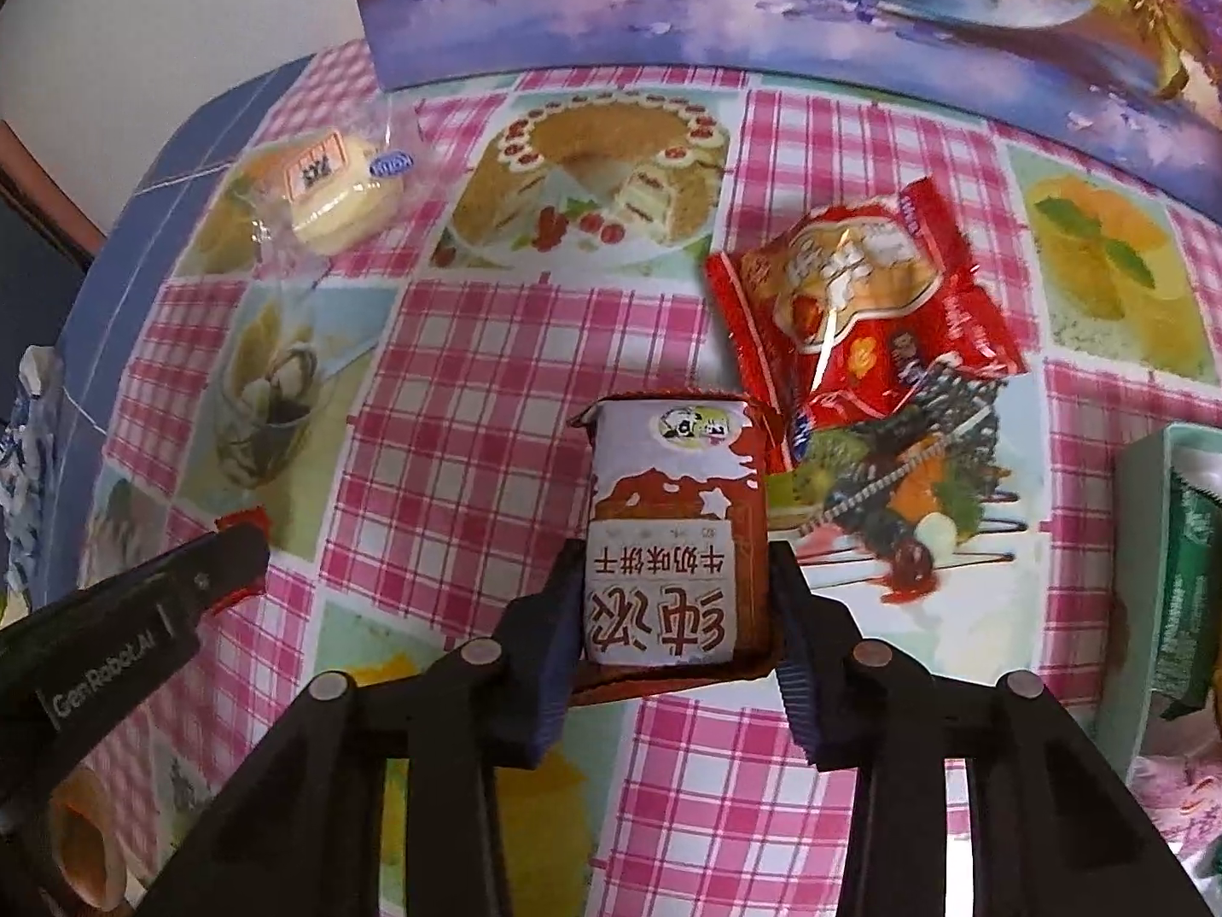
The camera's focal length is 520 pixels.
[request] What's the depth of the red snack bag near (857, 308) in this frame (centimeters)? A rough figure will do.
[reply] 13
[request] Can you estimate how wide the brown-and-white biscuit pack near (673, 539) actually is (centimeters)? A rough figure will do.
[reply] 4
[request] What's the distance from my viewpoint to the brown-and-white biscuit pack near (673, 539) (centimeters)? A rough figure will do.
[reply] 11
